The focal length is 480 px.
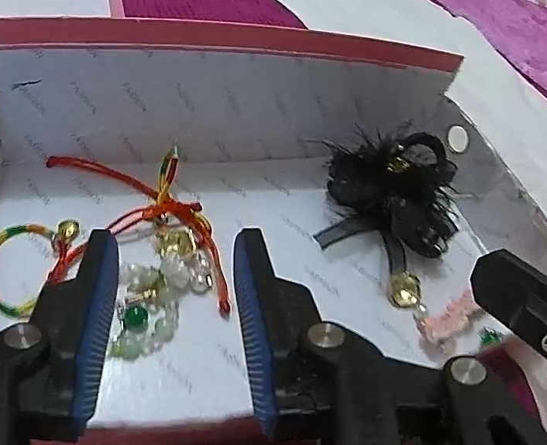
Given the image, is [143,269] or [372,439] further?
[143,269]

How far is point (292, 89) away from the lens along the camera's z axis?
0.815 ft

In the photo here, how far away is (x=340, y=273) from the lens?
0.772 ft

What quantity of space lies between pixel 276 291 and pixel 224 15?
37.6 cm

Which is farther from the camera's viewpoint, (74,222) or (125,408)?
(74,222)

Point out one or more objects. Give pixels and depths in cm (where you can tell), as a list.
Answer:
- open box (373, 100): 27.1 cm
- red cord (146, 214)
- striped bangle (16, 274)
- bead bracelet (154, 315)

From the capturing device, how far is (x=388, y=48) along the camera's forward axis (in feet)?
0.802

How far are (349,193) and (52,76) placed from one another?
0.164 m

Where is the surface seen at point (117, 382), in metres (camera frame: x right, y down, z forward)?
(-0.056, 0.063, 0.167)

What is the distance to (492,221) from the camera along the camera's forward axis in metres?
0.269

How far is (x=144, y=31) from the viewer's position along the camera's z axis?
195mm

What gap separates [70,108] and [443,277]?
21.5 centimetres

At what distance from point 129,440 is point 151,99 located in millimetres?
163

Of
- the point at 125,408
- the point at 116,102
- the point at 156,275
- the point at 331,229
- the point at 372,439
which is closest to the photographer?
the point at 372,439

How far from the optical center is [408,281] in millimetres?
233

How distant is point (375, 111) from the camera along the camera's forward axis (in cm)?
27.9

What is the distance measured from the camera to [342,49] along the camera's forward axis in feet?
0.779

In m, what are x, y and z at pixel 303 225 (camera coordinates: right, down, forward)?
(0.016, 0.002, 0.251)
